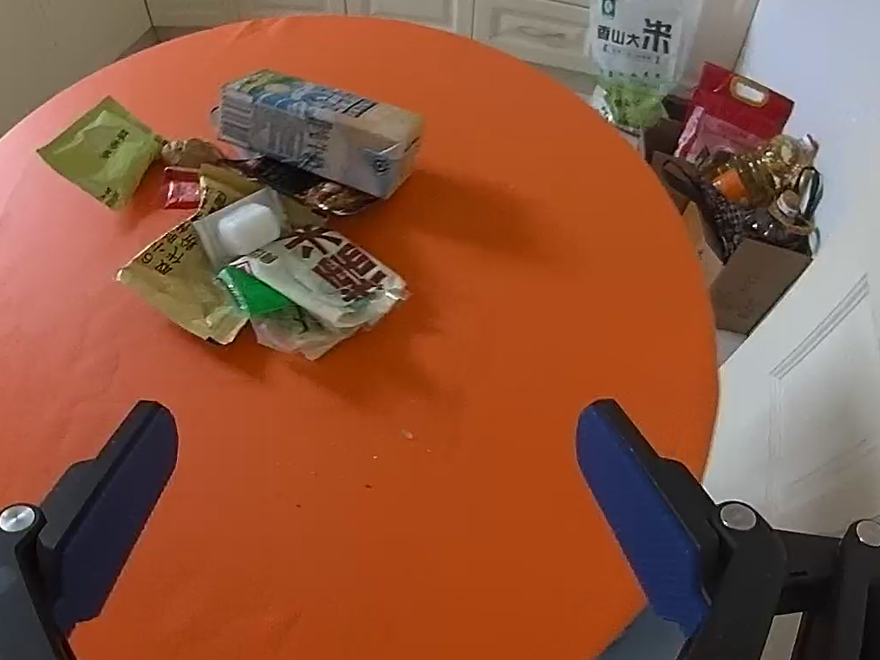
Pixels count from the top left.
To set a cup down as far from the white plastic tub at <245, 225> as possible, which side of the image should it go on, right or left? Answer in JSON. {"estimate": "right"}
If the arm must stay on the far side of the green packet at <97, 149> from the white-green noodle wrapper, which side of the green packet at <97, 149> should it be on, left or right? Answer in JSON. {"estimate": "left"}
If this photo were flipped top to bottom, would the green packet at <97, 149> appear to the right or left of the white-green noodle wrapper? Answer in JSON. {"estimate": "left"}
